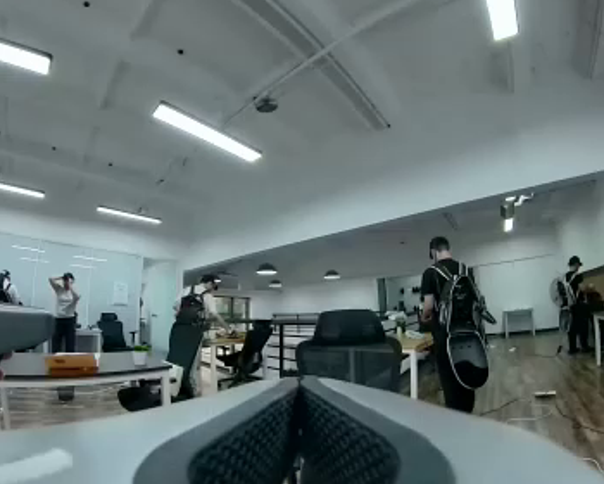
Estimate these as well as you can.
- spatial distance the chair at (349, 336) to the surface at (446, 121): 2.8 m
- depth margin the surface at (496, 284) over the chair at (349, 336): 3.8 m
- the surface at (511, 306) depth from viewpoint: 4.7 m
